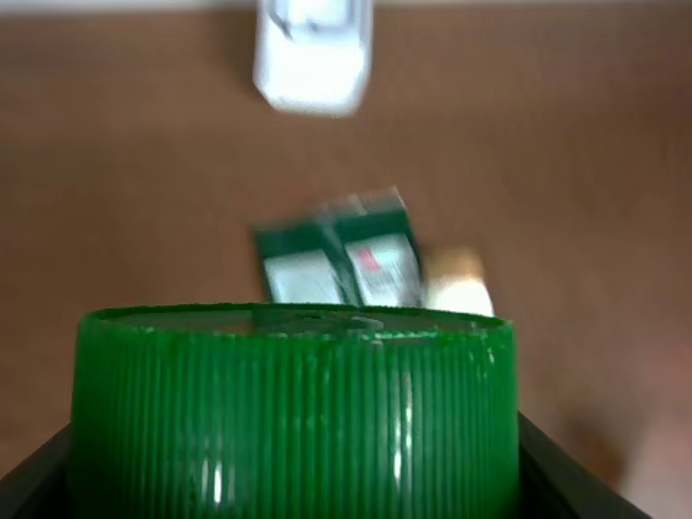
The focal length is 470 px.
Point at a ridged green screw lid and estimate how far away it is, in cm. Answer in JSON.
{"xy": [263, 410], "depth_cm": 5.7}
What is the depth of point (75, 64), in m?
0.437
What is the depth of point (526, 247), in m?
0.441
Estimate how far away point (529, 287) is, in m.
0.428
